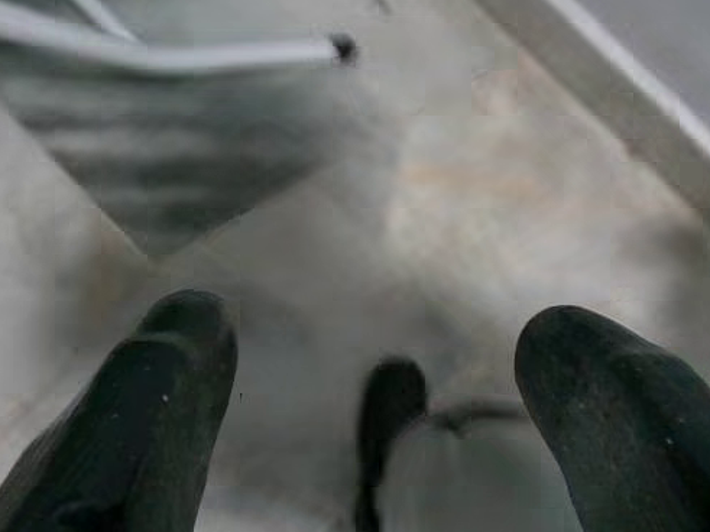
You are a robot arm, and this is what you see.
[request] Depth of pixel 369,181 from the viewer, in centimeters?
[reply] 68.2 cm
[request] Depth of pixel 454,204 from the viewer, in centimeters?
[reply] 68.1 cm
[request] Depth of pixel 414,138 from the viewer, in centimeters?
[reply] 69.3 cm
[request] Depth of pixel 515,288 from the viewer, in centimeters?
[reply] 66.7 cm
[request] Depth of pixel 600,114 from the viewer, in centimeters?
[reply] 69.7 cm
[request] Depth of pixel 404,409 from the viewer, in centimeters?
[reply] 62.0 cm
